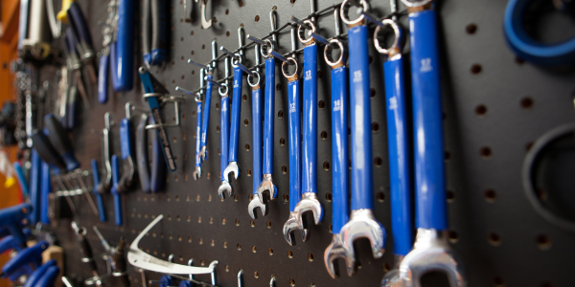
1. In this picture, how far from the camera is the chrome wrench head located at column 362, row 231? Answer in a sentence.
The chrome wrench head located at column 362, row 231 sits about 0.245 m away.
2. how far is it the chrome wrench head located at column 362, row 231 to the blue plastic handle located at column 426, row 121
Tell me briefly.
Estimated: 0.080 m.
3. Can you tell how far pixel column 396, row 103 is from the camera? Tell me briefly.
Maybe 0.240 m.
4. please estimate depth for the blue plastic handle located at column 426, row 121
Tell me briefly.
Close to 0.220 m.
5. Does pixel column 481, row 129 sit beyond the 0.37 m mark from the camera? Reply YES or NO.
NO
